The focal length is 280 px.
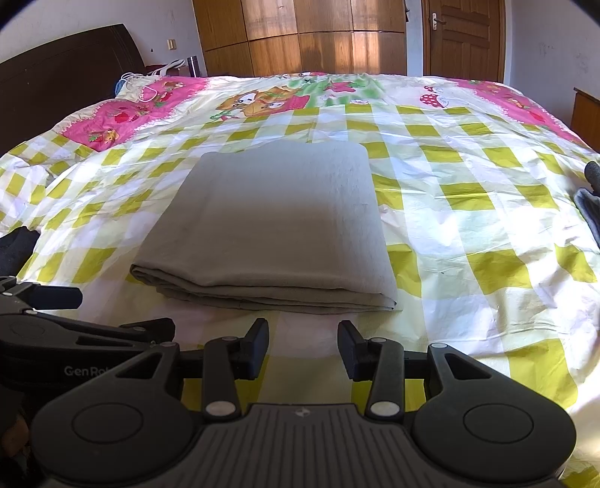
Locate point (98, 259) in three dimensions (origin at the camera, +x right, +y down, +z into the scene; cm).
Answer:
(-24.5, -0.2, 27.3)

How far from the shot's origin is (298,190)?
0.868 feet

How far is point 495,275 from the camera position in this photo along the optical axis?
0.20 metres

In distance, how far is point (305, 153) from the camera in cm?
30.8

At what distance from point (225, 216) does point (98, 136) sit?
2.607 ft

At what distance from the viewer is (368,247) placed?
0.686ft

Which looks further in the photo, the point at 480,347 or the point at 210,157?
the point at 210,157

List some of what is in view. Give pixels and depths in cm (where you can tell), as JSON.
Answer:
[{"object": "dark headboard", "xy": [56, 75]}, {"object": "pants", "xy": [270, 222], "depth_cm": 23.6}, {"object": "door", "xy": [465, 38]}, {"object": "checked bedspread", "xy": [468, 210], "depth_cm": 26.5}, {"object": "wooden wardrobe", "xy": [300, 38], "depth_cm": 170.4}]

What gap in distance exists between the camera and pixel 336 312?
0.20 metres

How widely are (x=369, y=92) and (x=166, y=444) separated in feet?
2.61

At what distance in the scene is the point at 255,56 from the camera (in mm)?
1850

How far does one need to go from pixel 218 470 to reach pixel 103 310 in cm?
24.7

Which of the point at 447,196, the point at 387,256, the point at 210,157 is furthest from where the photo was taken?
the point at 210,157

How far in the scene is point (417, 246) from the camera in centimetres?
23.8

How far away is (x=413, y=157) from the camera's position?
35.3 cm

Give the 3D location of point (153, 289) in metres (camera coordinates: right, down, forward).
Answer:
(-0.131, 0.025, 0.222)

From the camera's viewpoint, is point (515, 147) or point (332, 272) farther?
point (515, 147)

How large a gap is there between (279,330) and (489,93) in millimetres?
1088
